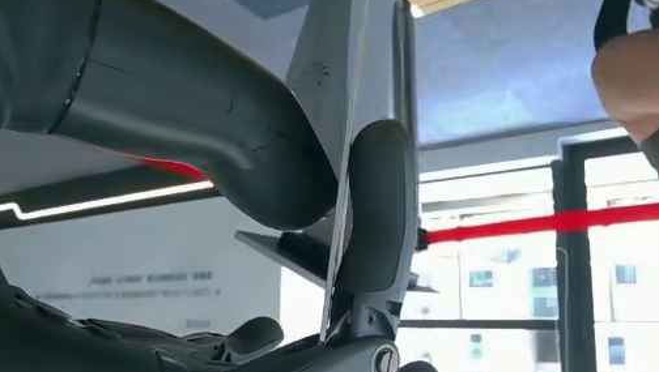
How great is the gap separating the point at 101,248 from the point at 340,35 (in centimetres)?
333.5

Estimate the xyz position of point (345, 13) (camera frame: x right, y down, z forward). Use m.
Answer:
(0.043, -0.435, 1.465)

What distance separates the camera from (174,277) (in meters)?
3.771

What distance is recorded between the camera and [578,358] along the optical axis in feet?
10.483

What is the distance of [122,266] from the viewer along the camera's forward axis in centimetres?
403.3

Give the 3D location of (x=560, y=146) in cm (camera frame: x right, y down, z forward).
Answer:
(146.9, -24.6, 357.0)

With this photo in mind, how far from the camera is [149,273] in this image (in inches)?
153.42

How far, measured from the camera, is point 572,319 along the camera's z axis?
10.726ft

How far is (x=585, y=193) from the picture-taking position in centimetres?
356.7

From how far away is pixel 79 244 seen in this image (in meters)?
4.307

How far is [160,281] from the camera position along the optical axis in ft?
12.550
